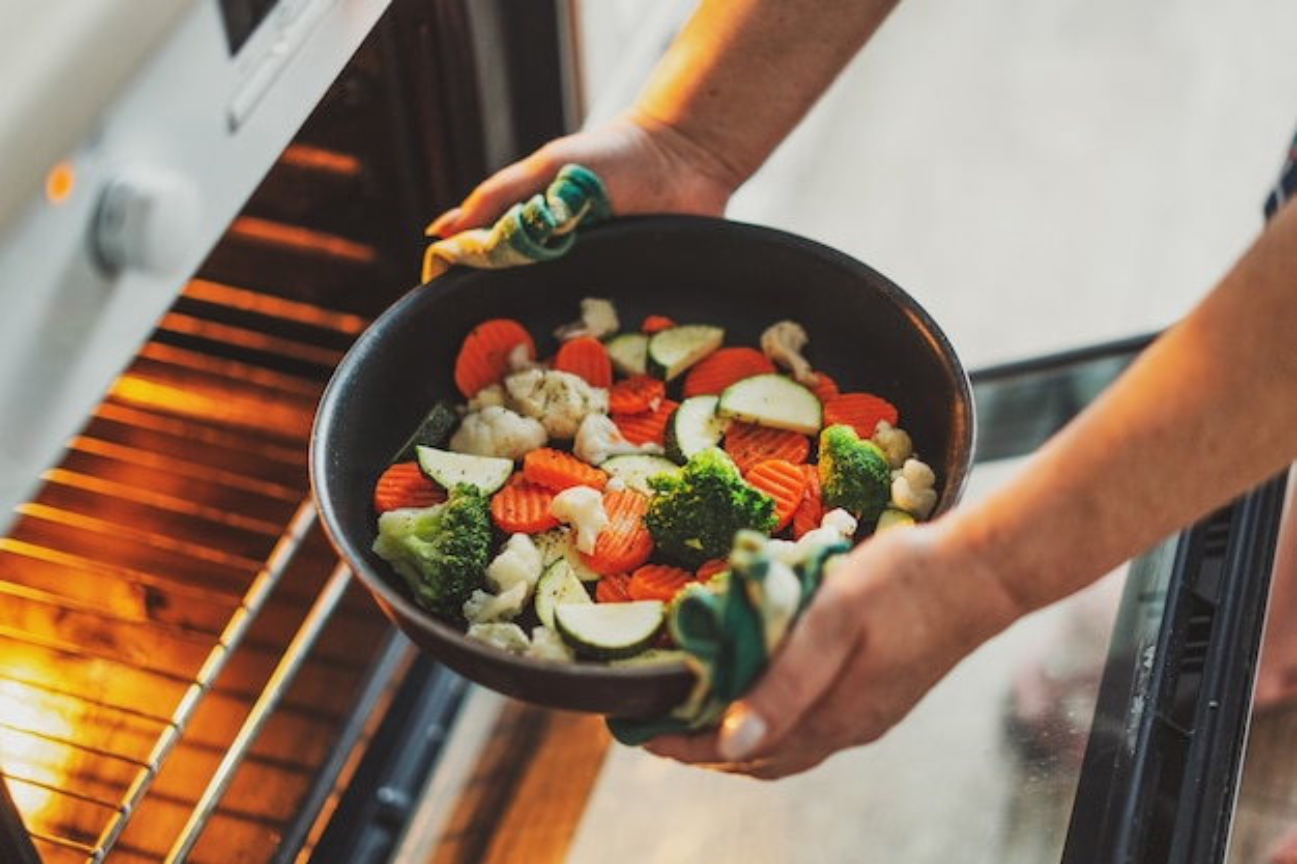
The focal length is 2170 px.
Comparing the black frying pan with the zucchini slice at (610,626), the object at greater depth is the black frying pan.
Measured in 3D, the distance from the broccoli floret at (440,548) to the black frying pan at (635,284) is 18.7cm.
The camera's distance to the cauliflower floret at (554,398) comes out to 95.4cm.
